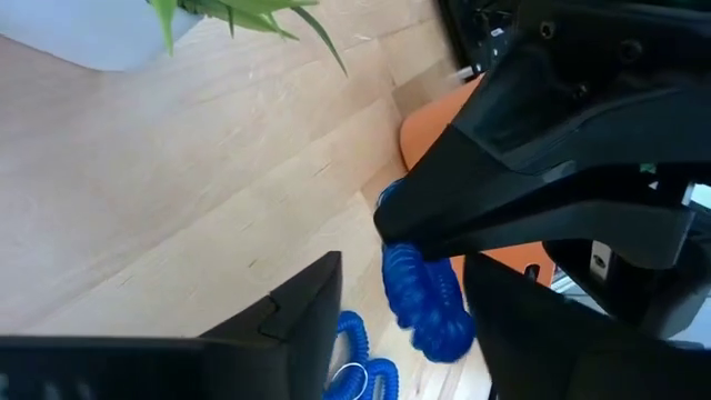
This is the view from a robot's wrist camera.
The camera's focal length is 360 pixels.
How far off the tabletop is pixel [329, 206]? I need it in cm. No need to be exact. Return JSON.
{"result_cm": 0}
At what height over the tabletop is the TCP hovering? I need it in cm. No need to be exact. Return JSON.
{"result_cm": 10}
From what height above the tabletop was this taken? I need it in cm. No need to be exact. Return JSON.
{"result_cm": 16}
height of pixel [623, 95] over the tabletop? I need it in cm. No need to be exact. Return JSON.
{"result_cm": 16}
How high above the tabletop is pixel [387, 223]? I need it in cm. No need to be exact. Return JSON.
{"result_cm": 10}
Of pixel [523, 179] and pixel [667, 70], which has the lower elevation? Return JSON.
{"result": "pixel [523, 179]"}
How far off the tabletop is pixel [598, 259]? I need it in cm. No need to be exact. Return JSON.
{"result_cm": 14}
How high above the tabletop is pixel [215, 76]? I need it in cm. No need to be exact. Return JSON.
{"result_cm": 0}
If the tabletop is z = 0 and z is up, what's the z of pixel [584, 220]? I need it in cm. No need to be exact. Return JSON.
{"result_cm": 15}
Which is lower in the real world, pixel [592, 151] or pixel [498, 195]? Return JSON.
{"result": "pixel [498, 195]"}
